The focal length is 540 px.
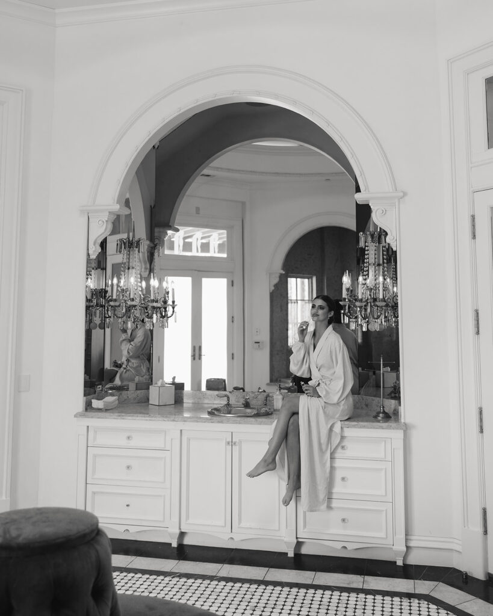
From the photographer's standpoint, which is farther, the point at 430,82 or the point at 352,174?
the point at 352,174

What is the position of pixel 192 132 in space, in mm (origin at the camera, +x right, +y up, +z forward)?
(-465, 1527, 4672)

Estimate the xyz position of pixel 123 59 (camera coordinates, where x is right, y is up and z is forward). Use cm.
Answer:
(-93, 189, 409)

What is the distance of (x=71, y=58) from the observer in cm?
413

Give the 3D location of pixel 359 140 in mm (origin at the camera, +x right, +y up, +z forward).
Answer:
(778, 1153, 3705)

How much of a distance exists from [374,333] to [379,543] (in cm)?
143

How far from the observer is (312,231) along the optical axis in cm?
441

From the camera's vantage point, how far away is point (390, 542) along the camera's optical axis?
3.38 m

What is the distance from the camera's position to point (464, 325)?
3.38m

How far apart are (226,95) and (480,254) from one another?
208 cm

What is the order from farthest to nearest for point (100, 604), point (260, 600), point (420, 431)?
point (420, 431) > point (260, 600) > point (100, 604)

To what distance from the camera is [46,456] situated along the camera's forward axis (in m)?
3.93

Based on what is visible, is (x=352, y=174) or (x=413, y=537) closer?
(x=413, y=537)

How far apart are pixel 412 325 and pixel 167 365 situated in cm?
207

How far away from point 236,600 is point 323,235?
8.87 feet

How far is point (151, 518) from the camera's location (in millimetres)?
3693

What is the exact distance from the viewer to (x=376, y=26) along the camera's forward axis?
374 cm

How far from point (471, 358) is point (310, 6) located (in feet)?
8.78

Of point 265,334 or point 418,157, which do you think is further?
point 265,334

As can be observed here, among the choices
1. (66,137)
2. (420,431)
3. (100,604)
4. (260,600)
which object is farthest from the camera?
(66,137)

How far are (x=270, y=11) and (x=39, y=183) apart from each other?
6.94 feet

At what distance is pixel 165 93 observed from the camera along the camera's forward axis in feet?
13.1

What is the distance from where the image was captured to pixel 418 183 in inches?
142
